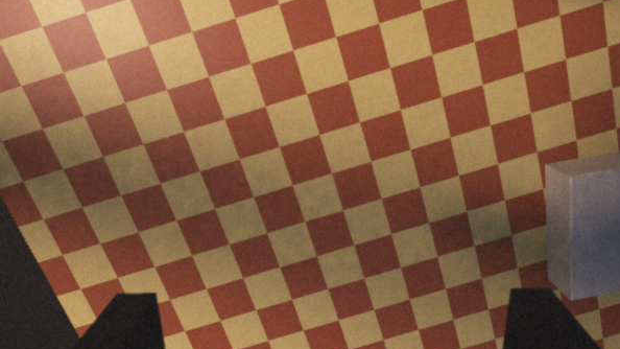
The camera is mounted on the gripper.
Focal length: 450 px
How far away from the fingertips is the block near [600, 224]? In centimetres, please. 27.2 cm
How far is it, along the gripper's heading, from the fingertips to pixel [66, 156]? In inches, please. 8.2 in
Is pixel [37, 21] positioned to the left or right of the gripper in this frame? left
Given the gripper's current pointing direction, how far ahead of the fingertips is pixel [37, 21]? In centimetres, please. 21.2 cm
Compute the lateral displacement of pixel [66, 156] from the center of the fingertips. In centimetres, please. 18.3 cm left
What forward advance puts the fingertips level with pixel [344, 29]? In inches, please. 8.7 in
